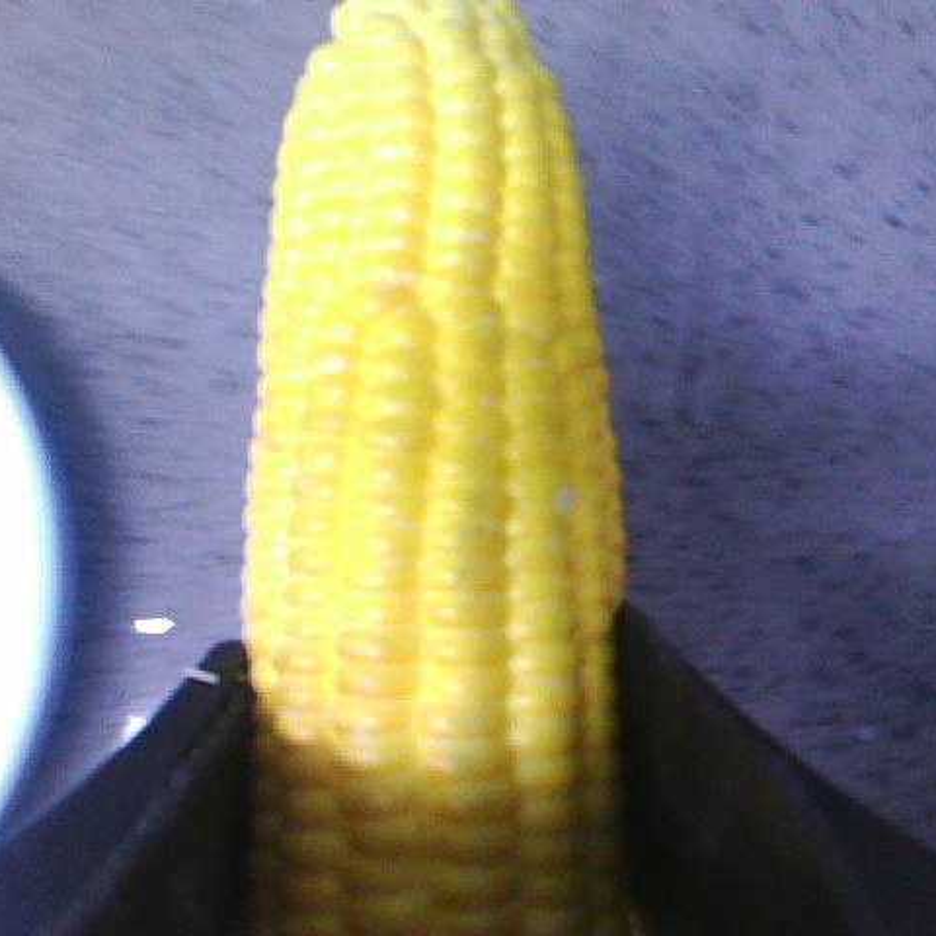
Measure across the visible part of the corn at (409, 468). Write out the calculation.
True size: about 4.3 cm
Endpoints: (251, 470), (617, 466)
Size in the image = sqrt((617 - 251)^2 + (470 - 466)^2) = 366 px
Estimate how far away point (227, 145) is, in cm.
23.1
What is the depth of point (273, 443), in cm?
10.9
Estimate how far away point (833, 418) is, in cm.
18.9
